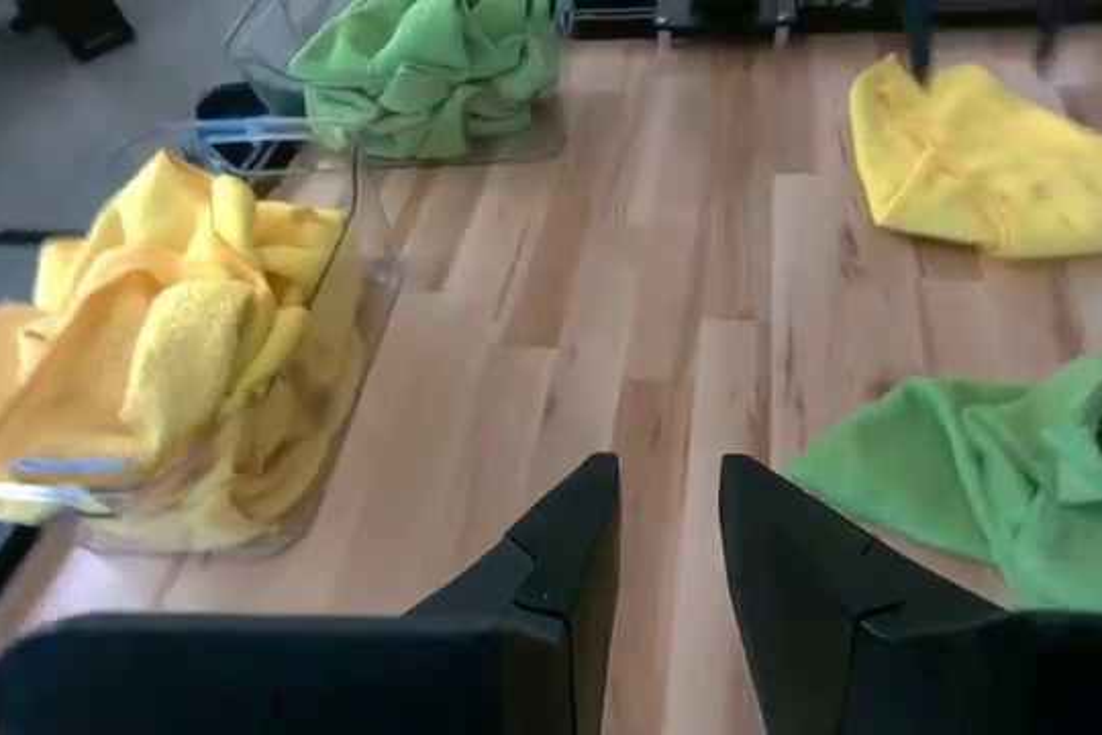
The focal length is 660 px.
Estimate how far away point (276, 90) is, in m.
0.52
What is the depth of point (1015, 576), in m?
0.30
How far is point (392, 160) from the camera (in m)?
0.55
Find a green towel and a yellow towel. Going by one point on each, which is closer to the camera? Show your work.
Green towel: pixel (423, 70), depth: about 48.4 cm
Yellow towel: pixel (990, 176), depth: about 43.5 cm
Comparison: 43.5 < 48.4
Answer: yellow towel
